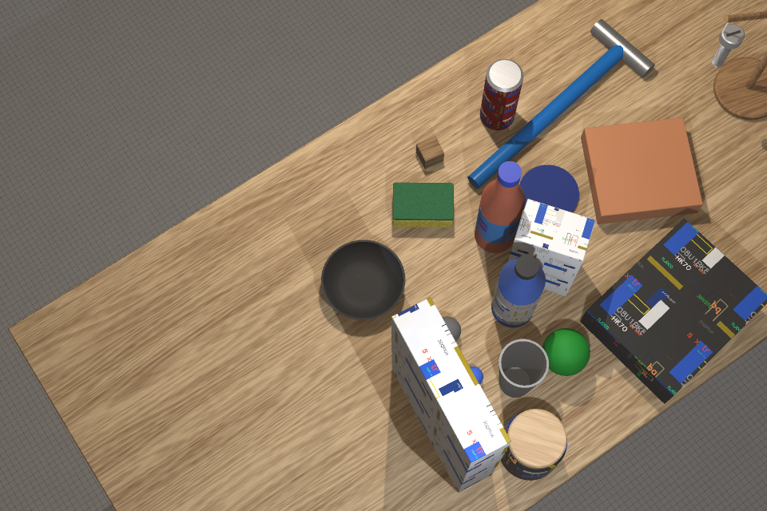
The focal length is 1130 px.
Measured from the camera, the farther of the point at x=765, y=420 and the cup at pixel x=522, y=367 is the point at x=765, y=420.
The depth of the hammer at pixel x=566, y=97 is 1.70m.
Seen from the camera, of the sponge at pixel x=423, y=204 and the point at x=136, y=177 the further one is the point at x=136, y=177.
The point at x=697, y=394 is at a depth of 2.47m.
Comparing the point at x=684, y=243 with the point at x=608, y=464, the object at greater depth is the point at x=608, y=464.
